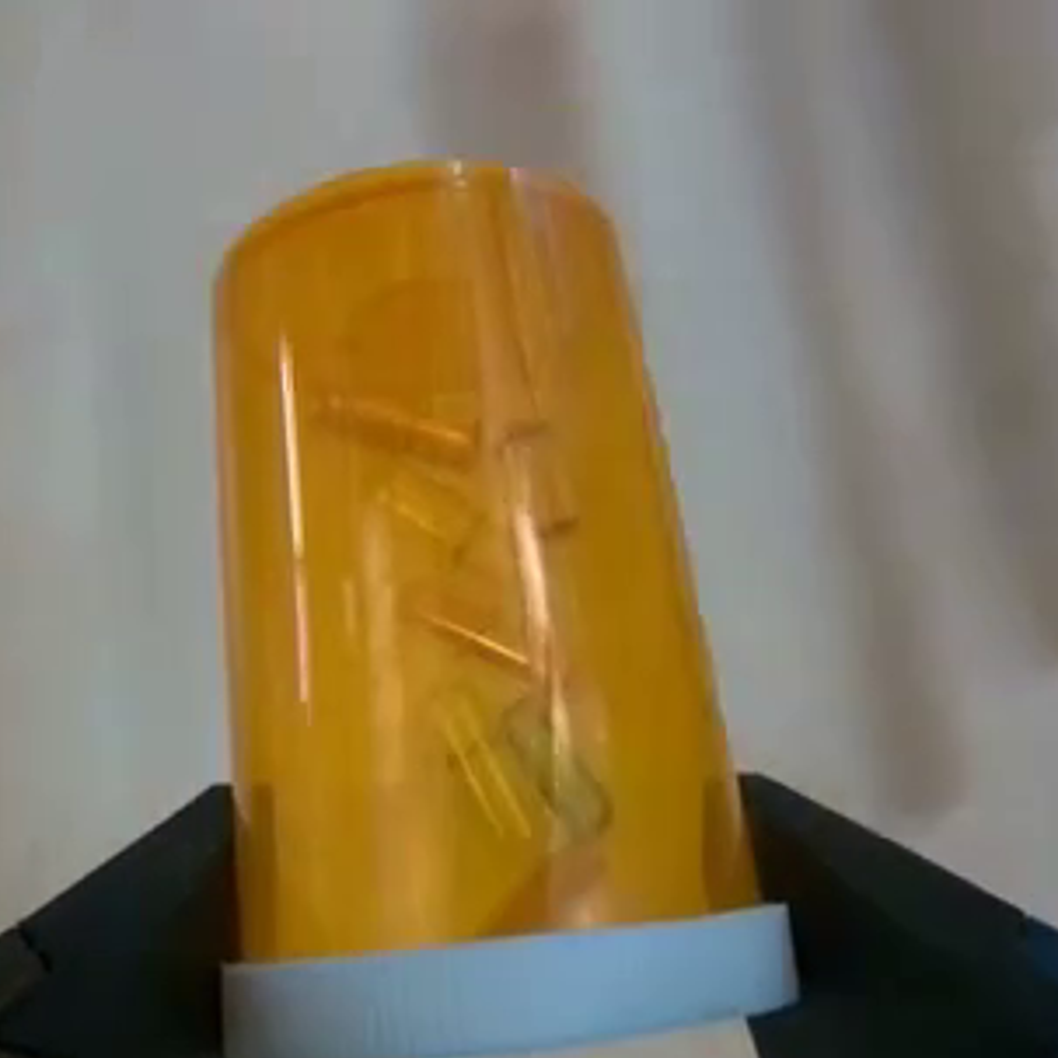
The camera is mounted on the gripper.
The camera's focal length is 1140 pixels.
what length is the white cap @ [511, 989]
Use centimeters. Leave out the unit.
4.1

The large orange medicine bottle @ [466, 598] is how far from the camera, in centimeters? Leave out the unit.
8.4

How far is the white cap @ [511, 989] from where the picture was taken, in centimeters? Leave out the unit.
7.3

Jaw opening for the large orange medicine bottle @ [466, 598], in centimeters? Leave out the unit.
3.9

